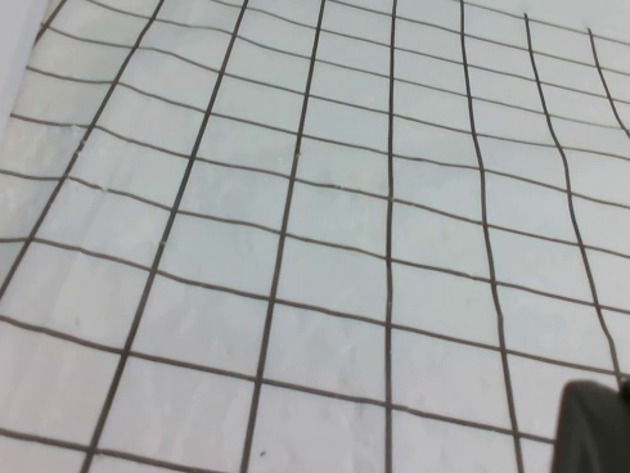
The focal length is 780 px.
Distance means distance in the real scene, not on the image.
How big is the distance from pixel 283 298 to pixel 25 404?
0.106 metres

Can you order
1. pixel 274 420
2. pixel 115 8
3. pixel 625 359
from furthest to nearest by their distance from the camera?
pixel 115 8 > pixel 625 359 > pixel 274 420

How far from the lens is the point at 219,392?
27.7 centimetres

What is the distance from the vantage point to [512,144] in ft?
1.447

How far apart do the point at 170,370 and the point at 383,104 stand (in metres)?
0.219

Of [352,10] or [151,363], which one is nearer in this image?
[151,363]

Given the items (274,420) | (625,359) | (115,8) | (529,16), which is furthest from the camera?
(529,16)

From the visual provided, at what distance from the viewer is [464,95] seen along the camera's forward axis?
0.466m

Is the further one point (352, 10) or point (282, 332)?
point (352, 10)

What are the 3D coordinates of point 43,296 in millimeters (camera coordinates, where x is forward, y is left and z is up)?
(286, 100, -22)

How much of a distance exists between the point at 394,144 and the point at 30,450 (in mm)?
242

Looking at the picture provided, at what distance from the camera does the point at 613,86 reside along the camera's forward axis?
0.522 m

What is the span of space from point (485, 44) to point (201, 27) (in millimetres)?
192

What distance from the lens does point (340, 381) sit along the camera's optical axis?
0.965ft

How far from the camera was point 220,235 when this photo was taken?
33.1 cm

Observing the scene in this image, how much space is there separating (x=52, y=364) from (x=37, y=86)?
0.160 metres

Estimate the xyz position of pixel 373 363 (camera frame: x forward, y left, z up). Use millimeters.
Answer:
(305, -23, -49)

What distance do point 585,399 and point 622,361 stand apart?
10.00 inches

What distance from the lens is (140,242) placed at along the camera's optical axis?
1.040 ft

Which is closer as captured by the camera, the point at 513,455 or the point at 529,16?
the point at 513,455

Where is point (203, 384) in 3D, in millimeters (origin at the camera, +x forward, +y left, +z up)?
(278, 40, -53)

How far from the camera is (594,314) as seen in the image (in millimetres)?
359

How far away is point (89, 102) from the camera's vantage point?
1.219 ft
